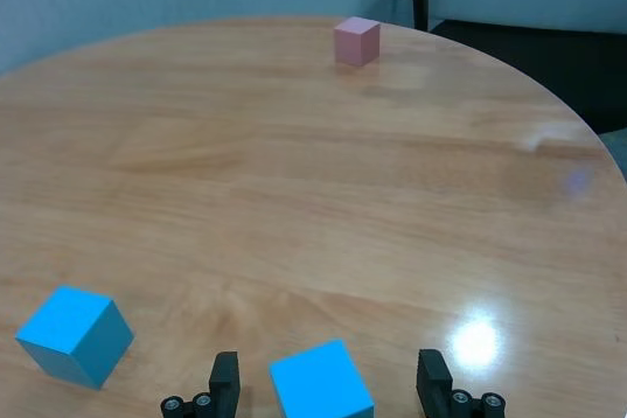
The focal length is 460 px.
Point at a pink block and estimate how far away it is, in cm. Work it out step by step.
Location: (357, 35)
Endpoints: (357, 18), (357, 65)
Apparent size = 65 − 18 = 47 px
True size ≈ 4.2 cm
Distance from the camera = focal length × true size ÷ apparent size = 460 × 4.2 ÷ 47 = 41.1 cm
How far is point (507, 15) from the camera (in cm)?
119.4
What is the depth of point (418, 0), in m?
1.143
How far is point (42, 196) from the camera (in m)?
0.316
